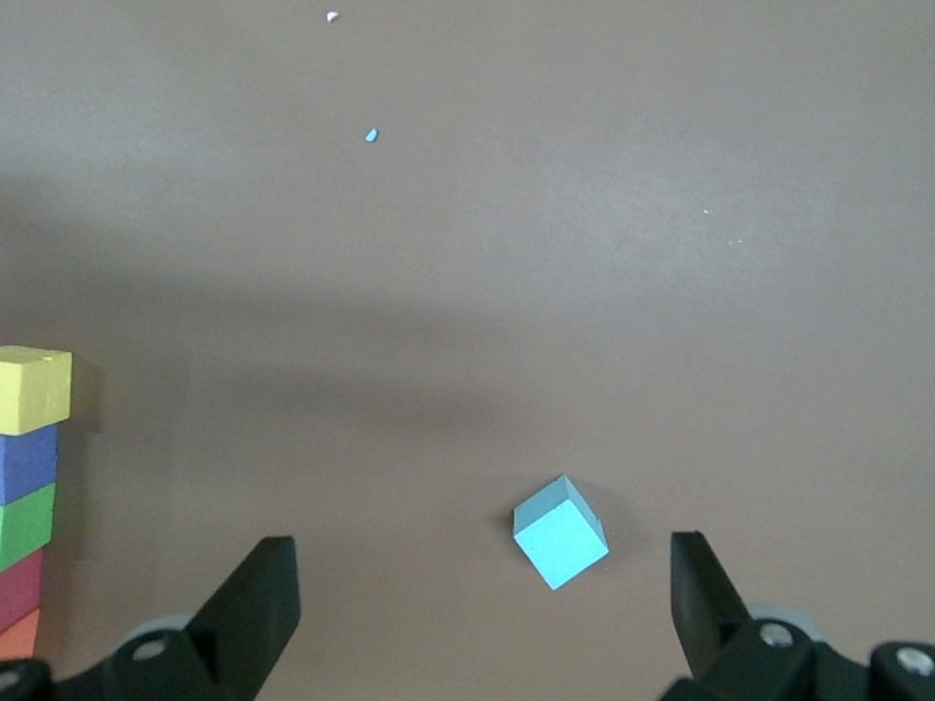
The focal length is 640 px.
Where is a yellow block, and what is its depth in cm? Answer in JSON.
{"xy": [35, 374], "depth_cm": 55.2}
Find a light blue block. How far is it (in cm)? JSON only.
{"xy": [559, 529], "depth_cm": 52.7}
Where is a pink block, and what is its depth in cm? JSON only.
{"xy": [27, 578], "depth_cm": 57.6}
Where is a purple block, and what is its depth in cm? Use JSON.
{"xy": [30, 454], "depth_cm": 55.6}
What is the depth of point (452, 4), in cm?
55.2
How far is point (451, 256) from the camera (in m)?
0.570
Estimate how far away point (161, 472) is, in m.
0.590
